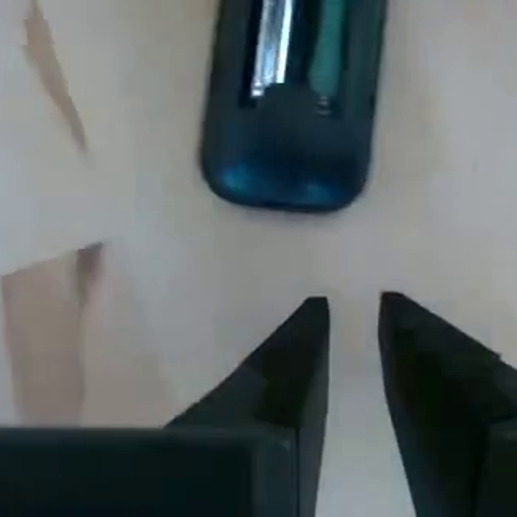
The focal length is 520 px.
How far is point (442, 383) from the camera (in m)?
0.070
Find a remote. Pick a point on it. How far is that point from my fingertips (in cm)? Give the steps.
Where the fingertips would meet: at (363, 319), depth ≈ 10.9 cm
Remote: at (289, 102), depth ≈ 12.0 cm
Ahead = object depth − fingertip depth = 12.0 − 10.9 = 1.1 cm
Right of the fingertips ≈ -1.6 cm
Down from the fingertips ≈ -4.8 cm
Distance = √(ahead² + right² + down²) = √(1.1² + (-1.6)² + (-4.8)²) = 5.2 cm
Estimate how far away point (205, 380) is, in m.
0.127
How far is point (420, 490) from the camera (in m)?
0.082
